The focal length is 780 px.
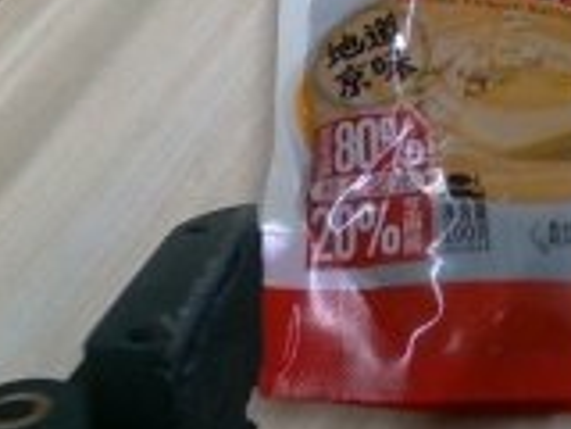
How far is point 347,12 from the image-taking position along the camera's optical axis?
0.509 ft

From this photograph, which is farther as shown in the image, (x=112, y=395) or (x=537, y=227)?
(x=537, y=227)

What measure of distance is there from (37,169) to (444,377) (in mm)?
88

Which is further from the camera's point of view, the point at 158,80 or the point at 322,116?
the point at 158,80

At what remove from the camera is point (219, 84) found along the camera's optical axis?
16.7 cm

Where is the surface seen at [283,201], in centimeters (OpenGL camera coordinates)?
(0.0, 0.2, -14.6)

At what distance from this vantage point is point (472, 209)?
13.3 centimetres

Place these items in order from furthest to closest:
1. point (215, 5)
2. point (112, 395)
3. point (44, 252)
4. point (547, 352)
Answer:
1. point (215, 5)
2. point (44, 252)
3. point (547, 352)
4. point (112, 395)

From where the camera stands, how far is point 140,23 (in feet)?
0.573

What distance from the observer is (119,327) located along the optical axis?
72 mm

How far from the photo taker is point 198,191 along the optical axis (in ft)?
0.512

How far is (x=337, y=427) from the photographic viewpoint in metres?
0.135

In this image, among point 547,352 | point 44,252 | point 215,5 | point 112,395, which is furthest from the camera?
point 215,5

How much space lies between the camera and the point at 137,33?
0.569 ft

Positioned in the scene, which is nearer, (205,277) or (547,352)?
(205,277)

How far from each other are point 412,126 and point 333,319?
38 mm

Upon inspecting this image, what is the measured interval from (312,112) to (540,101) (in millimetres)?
44

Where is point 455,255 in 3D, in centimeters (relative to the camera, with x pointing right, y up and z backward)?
(2.9, -0.7, -13.0)

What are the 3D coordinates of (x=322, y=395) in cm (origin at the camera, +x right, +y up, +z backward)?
(0.7, -3.1, -13.2)

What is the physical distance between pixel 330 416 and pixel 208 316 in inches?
2.62

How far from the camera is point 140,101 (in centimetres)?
16.6

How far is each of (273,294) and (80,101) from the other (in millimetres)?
61

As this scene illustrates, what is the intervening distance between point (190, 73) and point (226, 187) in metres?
0.029
